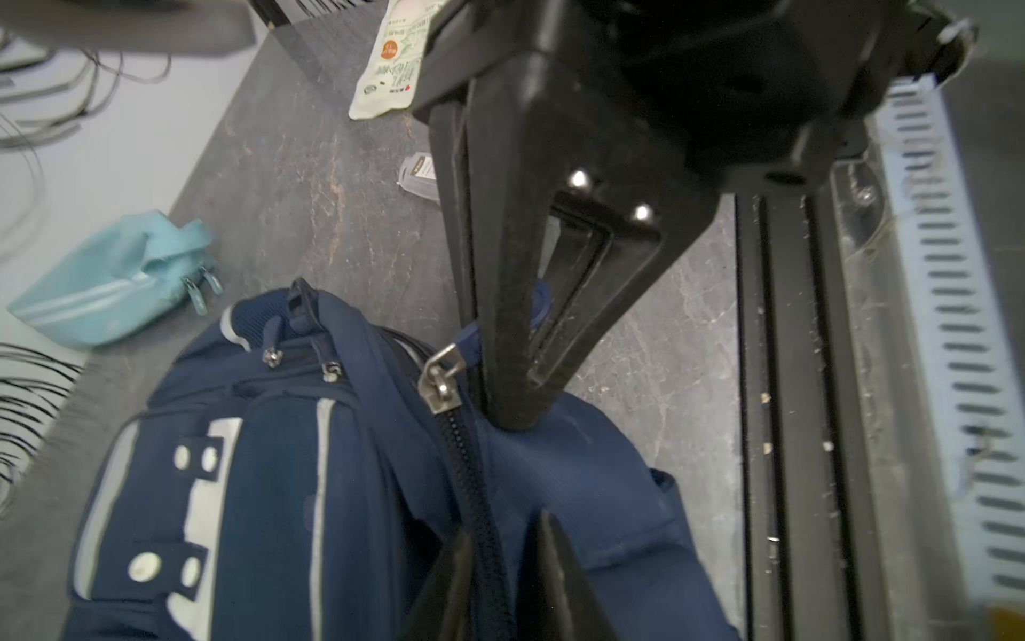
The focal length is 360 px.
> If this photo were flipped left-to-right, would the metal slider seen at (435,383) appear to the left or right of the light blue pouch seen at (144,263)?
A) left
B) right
A
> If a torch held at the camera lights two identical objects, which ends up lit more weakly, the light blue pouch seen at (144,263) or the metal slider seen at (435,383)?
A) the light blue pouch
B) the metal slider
A
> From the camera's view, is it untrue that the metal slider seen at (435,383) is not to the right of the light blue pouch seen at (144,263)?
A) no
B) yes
B
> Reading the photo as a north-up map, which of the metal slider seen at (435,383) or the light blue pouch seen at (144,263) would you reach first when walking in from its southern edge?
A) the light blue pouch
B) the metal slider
B
